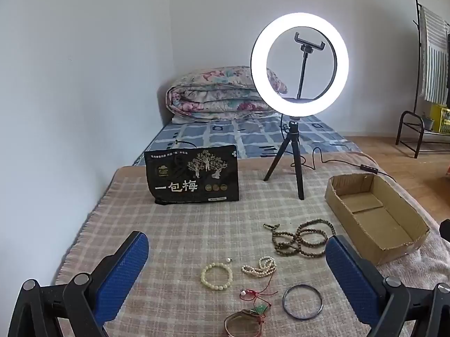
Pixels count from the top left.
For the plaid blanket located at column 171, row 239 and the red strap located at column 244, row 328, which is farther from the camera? plaid blanket
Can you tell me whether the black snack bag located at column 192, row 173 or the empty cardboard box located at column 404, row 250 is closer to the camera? empty cardboard box
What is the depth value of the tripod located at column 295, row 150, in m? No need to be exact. 0.55
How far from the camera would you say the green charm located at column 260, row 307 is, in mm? 296
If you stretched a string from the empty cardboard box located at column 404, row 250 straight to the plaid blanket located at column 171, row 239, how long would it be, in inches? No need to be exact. 19
